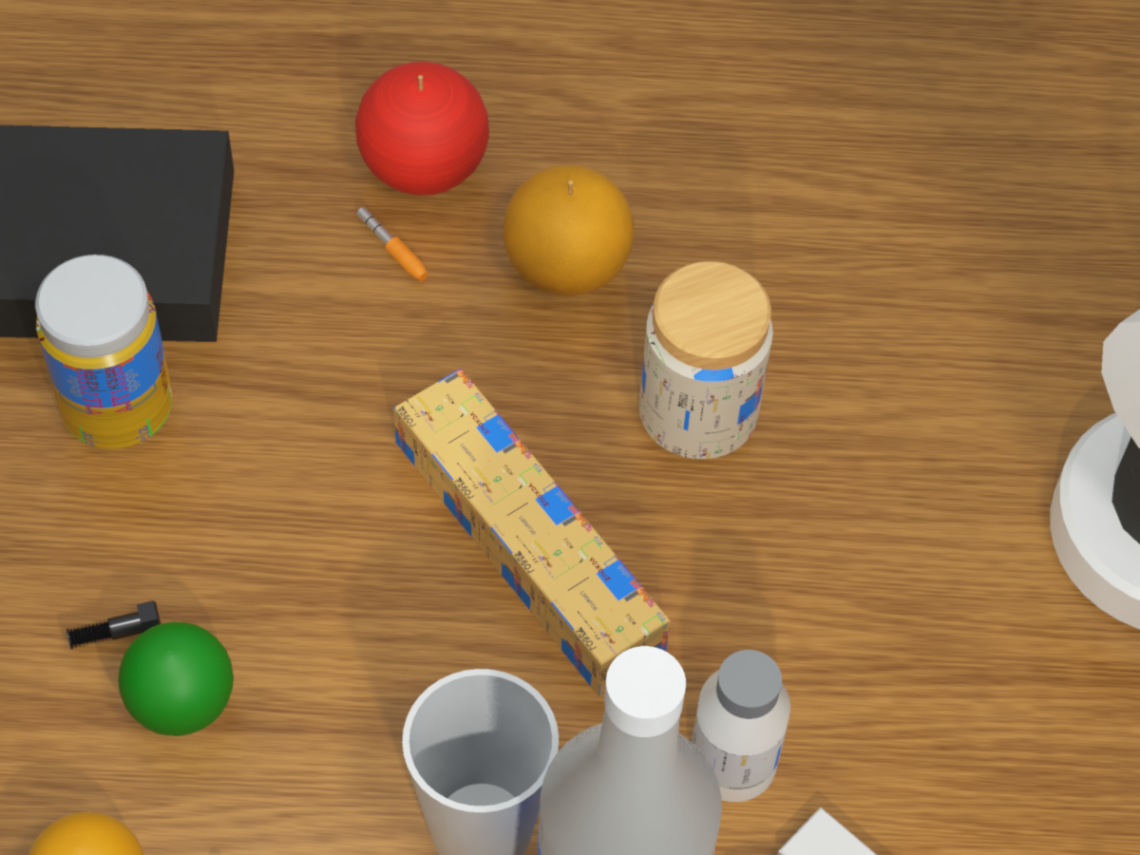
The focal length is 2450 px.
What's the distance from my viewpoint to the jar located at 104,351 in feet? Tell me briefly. Its depth is about 4.1 ft.
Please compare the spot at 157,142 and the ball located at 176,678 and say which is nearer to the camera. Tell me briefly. It's the ball located at 176,678.
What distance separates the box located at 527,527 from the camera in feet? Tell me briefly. About 4.1 ft from the camera.
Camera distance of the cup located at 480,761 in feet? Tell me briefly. Approximately 4.0 ft.
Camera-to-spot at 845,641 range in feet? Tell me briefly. Close to 4.2 ft.
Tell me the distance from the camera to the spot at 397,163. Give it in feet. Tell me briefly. Its depth is about 4.5 ft.
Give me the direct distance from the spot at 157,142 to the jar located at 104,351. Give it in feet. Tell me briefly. Around 0.6 ft, point to point.
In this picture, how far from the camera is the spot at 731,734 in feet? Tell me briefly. Its depth is about 3.8 ft.
